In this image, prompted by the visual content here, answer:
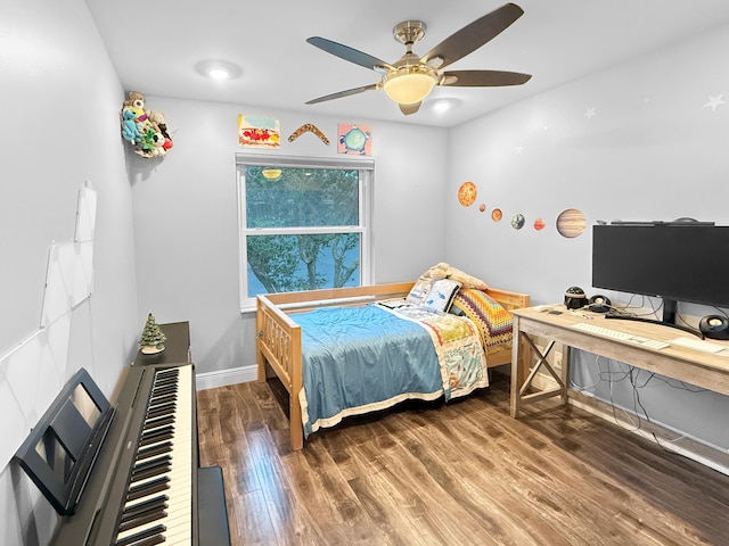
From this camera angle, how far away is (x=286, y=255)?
382 centimetres

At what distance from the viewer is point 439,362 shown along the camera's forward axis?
3021mm

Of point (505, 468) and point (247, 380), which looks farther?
point (247, 380)

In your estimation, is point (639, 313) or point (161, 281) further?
point (161, 281)

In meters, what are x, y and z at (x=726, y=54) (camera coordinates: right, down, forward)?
(1.90, -1.15, 2.14)

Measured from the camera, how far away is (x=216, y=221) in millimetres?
3385

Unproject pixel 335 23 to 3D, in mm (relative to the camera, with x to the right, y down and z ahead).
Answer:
(-145, -1247, 2029)

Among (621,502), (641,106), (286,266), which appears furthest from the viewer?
(286,266)

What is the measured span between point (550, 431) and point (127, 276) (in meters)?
2.99

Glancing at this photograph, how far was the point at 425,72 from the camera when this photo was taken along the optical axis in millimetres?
1870

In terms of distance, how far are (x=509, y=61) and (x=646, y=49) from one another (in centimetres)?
78

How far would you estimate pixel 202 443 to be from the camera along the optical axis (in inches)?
102

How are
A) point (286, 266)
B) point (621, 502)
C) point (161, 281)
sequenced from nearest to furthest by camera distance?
point (621, 502) → point (161, 281) → point (286, 266)

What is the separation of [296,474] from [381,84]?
2131 mm

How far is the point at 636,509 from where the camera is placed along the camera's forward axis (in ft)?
6.47

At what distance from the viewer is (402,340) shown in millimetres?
2920

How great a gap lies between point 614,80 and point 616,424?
2299mm

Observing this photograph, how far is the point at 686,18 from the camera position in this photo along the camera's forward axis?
2.06m

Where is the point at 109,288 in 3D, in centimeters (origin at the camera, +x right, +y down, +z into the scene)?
(-129, 8, 207)

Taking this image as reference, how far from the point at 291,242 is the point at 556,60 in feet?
8.22

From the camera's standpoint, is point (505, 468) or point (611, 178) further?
point (611, 178)

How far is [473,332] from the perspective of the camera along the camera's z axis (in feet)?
10.5

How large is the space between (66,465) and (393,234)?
3.32m
